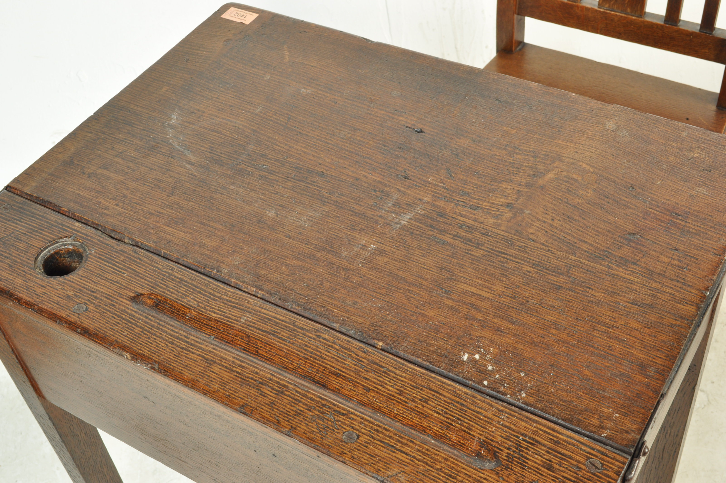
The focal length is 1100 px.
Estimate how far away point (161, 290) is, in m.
0.86
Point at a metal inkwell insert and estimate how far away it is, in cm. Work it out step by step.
Location: (61, 257)
Opposite edges: (35, 267), (87, 247)
Apparent span = √((87 − 35)² + (267 − 247)²) = 56 px
Actual span ≈ 4.5 cm
Depth = focal length × actual span ÷ apparent span = 1100 × 4.5 ÷ 56 = 88.4 cm
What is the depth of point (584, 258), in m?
0.85
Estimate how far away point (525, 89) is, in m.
0.98
